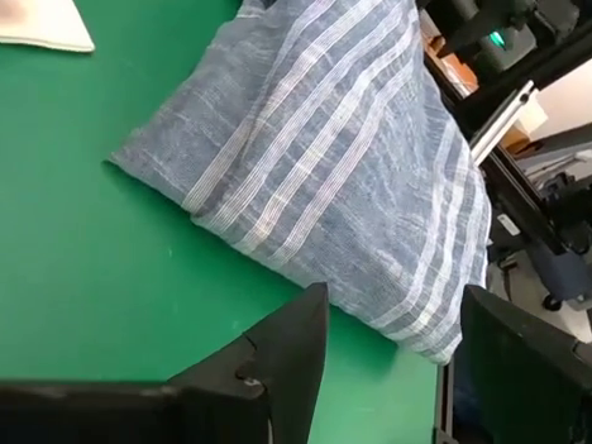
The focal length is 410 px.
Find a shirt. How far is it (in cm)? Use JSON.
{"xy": [315, 177], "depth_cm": 19.7}
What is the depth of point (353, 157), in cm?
20.8
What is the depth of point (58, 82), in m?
0.181
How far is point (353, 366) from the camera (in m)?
0.237
